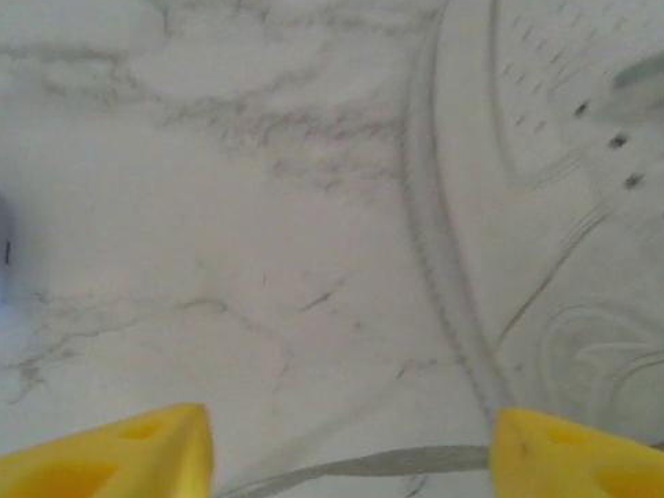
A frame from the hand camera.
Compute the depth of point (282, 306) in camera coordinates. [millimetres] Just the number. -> 198
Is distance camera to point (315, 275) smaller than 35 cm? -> Yes
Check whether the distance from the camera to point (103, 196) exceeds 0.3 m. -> No
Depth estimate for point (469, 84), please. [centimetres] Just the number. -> 18.0
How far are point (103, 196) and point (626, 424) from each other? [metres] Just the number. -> 0.189
